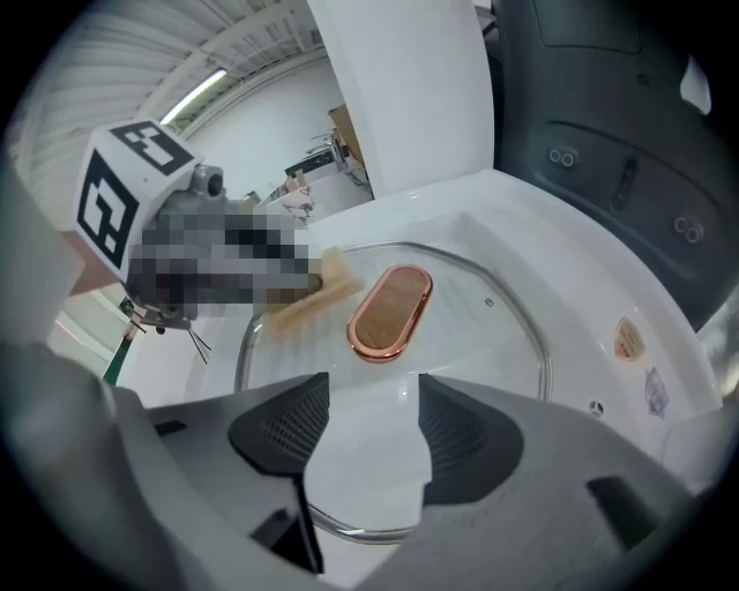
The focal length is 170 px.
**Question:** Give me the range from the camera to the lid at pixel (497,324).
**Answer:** The camera is 0.166 m from the lid at pixel (497,324).

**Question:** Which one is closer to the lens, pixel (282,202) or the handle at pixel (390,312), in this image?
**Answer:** Pretty sure it's the handle at pixel (390,312).

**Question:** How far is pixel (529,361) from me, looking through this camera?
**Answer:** It's 0.134 m away.

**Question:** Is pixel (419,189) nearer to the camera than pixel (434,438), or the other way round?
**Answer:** It looks like pixel (434,438) is nearer.

